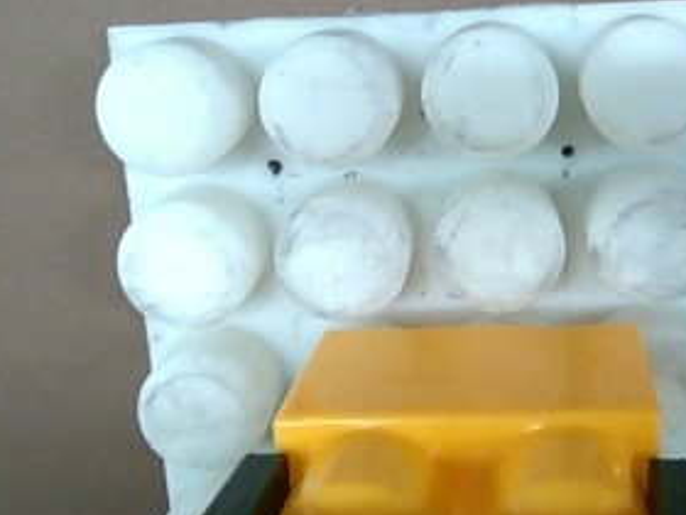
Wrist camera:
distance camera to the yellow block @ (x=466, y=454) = 0.152 metres.
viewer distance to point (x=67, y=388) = 0.240 metres.
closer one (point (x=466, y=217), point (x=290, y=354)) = Point (x=466, y=217).
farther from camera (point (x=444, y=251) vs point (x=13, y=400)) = Point (x=13, y=400).
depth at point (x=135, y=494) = 0.249 metres.
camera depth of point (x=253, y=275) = 0.210 metres.
